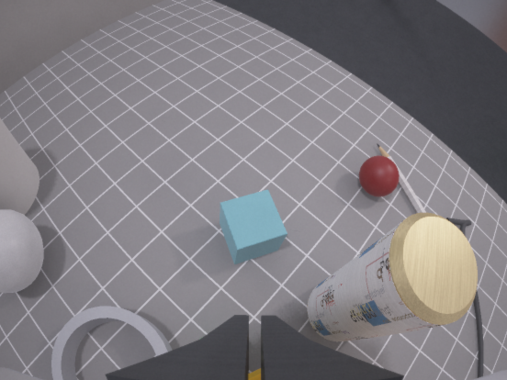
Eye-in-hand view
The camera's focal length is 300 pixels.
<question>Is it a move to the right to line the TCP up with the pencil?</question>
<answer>yes</answer>
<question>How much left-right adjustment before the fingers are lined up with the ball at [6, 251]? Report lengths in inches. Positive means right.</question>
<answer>-6.9</answer>
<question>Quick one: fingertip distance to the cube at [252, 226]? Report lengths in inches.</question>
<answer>4.5</answer>
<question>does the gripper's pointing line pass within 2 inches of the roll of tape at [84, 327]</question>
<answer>no</answer>
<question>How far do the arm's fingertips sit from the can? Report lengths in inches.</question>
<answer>2.3</answer>
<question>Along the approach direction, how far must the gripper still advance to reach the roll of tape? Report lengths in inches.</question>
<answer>2.6</answer>
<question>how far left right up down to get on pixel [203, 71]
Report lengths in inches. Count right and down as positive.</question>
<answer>(-2.5, -5.5)</answer>
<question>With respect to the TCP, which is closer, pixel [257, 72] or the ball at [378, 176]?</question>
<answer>ball at [378, 176]</answer>
